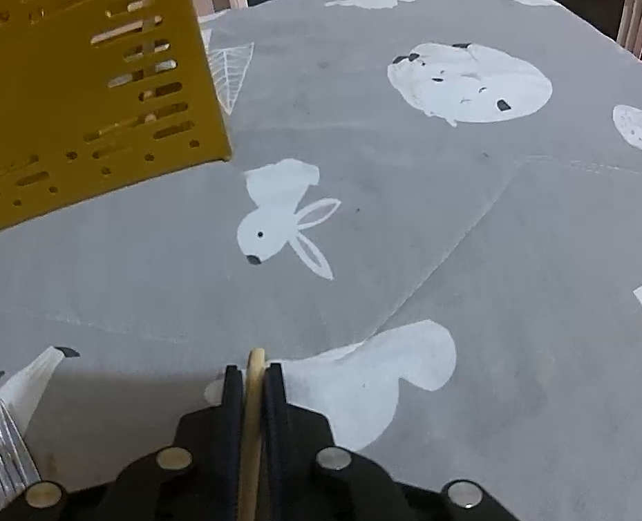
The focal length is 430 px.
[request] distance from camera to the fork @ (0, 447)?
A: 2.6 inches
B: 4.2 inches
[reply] B
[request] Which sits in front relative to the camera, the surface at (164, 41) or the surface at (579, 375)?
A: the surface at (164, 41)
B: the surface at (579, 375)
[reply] B
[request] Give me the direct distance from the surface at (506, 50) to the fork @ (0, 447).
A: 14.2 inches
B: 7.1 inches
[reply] A
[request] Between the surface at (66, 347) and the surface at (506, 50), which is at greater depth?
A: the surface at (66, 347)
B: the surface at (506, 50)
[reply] B
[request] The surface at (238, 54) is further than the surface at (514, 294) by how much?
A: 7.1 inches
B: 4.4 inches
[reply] B
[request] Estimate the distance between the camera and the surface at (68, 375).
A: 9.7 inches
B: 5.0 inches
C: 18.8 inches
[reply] B
